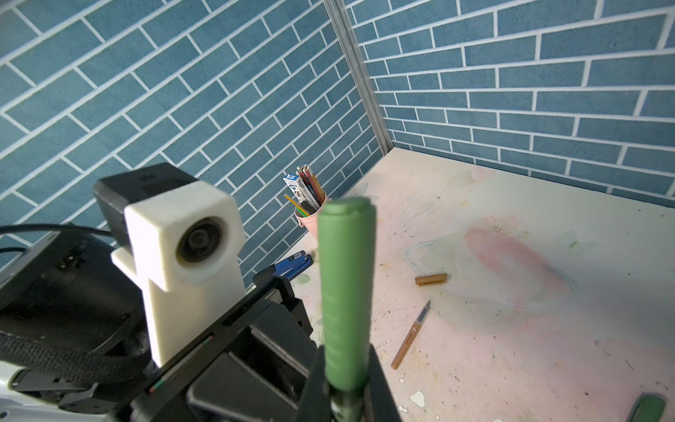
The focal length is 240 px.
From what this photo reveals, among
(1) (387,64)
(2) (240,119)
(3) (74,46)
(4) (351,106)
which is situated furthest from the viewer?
(4) (351,106)

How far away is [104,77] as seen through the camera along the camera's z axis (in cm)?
42.7

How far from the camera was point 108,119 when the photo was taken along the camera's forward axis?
1.469 ft

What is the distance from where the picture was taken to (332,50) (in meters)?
0.632

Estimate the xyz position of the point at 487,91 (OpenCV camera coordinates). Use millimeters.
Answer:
(287, -232, 462)

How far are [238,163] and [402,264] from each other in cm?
45.7

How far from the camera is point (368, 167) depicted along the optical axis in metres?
0.836

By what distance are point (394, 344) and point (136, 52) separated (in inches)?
26.86

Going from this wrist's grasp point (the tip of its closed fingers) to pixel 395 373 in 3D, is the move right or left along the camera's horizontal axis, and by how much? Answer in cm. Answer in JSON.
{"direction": "right", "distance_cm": 8.8}

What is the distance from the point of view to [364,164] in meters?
0.819

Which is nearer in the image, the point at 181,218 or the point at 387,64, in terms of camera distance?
the point at 181,218

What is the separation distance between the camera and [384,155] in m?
0.843

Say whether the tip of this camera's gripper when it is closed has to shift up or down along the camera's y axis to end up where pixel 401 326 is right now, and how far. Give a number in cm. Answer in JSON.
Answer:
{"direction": "down", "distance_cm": 13.0}

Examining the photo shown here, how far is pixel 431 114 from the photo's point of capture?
60.2 centimetres

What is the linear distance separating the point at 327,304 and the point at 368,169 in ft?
2.630

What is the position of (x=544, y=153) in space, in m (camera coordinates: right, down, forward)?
(0.393, -0.118, 0.457)

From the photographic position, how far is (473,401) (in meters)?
0.325

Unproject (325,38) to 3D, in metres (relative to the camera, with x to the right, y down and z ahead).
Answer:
(-0.040, -0.435, 0.612)

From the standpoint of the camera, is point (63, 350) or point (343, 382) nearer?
point (343, 382)

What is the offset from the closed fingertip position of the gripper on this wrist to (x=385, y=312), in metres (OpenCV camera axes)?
(0.086, 0.118, 0.363)

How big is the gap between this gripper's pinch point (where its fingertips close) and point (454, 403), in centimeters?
34.4

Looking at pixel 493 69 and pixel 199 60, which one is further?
pixel 199 60

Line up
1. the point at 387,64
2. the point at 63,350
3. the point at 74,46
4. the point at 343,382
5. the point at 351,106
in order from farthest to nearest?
the point at 351,106
the point at 387,64
the point at 74,46
the point at 63,350
the point at 343,382

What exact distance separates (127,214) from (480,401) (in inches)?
16.78

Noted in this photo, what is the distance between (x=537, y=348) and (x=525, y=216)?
22.7cm

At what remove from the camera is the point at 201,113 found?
523 millimetres

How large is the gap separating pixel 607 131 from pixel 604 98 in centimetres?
5.1
